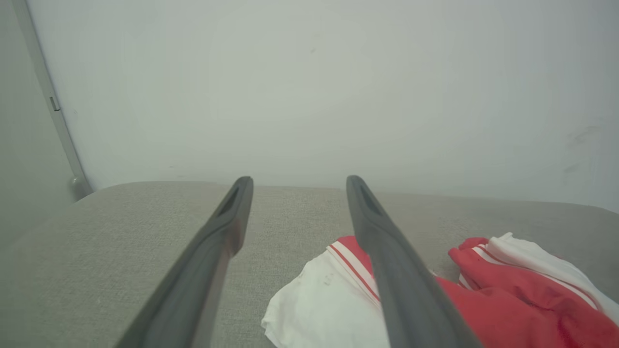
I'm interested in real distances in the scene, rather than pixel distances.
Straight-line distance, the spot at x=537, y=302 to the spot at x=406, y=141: 0.472 m.
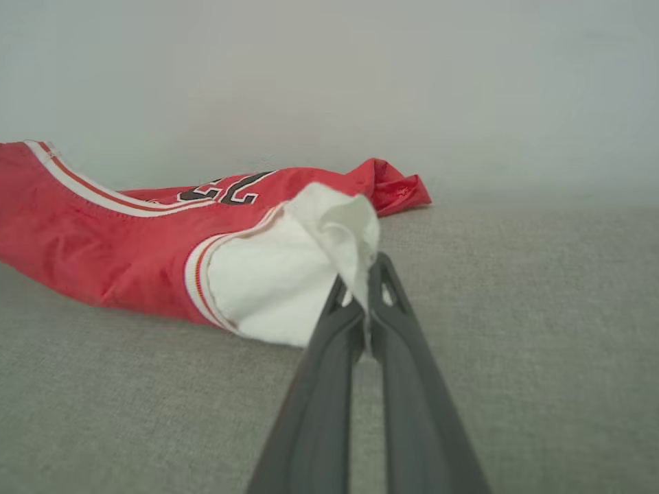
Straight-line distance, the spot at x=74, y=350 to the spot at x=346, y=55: 0.343 m.
